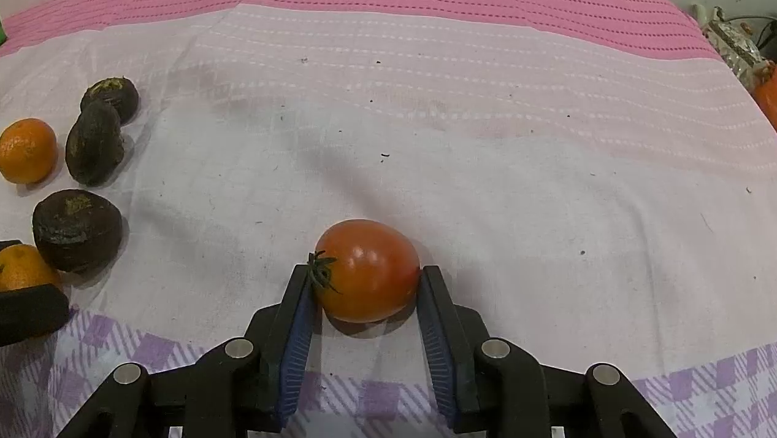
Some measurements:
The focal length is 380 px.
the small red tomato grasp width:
2.9 cm
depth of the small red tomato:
10.3 cm
